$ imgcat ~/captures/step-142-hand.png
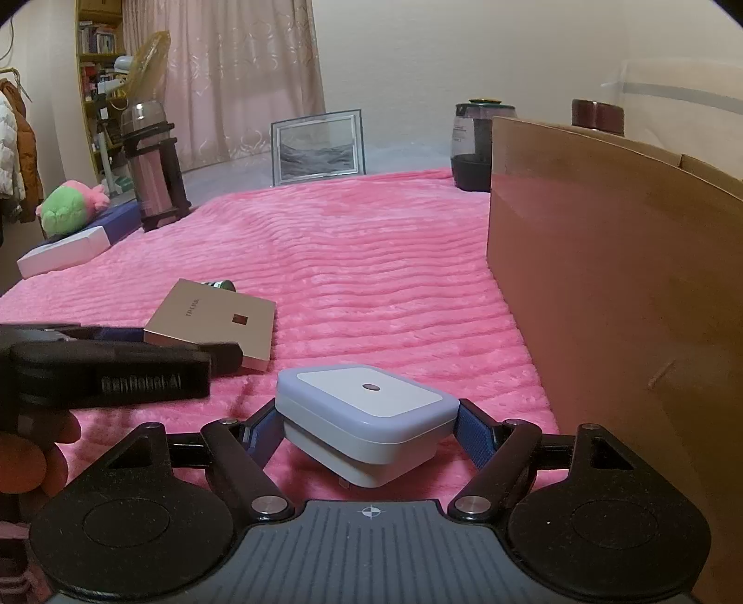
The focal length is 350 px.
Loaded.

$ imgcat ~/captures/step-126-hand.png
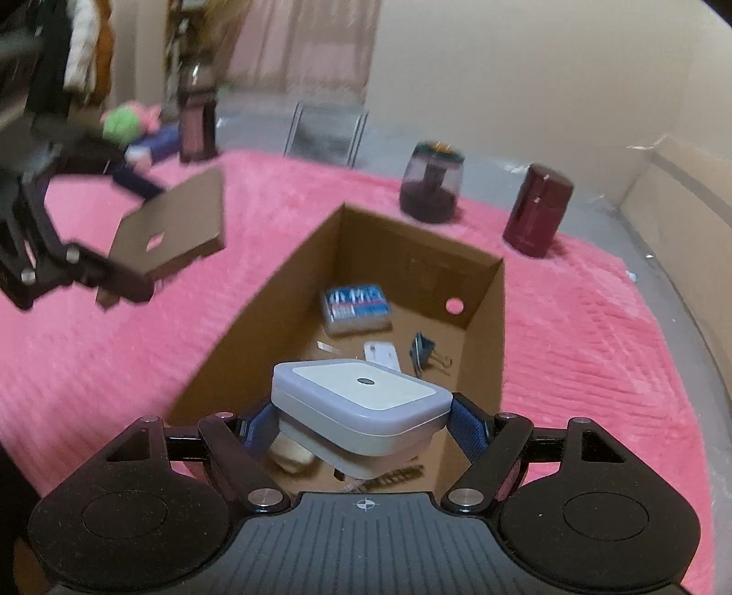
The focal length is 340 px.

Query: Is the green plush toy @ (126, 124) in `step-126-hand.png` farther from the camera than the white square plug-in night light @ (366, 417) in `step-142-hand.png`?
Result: Yep.
